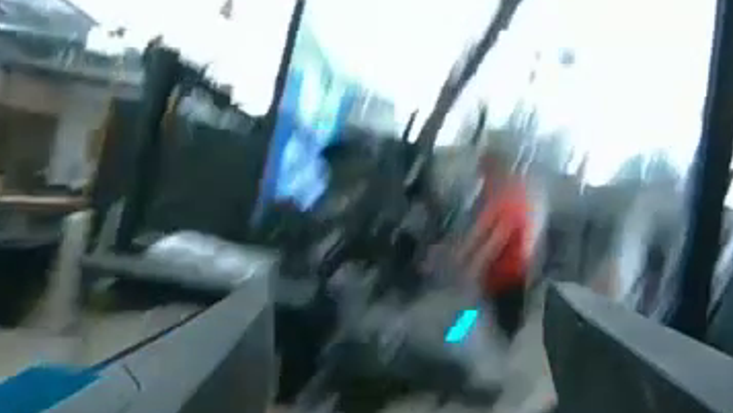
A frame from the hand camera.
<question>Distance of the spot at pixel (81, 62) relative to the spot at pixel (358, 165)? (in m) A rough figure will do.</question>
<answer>Taking depth into account, the spot at pixel (358, 165) and the spot at pixel (81, 62) are 4.08 m apart.</answer>
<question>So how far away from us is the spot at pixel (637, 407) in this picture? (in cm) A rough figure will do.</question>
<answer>From the lens, the spot at pixel (637, 407) is about 8 cm away.</answer>
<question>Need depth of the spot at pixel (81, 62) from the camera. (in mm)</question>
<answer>In camera coordinates, the spot at pixel (81, 62) has a depth of 4180 mm.</answer>
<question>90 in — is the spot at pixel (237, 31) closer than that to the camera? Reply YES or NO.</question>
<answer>NO.</answer>
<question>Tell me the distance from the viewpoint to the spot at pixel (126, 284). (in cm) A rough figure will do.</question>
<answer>In camera coordinates, the spot at pixel (126, 284) has a depth of 116 cm.</answer>
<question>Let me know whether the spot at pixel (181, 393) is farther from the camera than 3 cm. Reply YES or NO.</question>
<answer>YES.</answer>
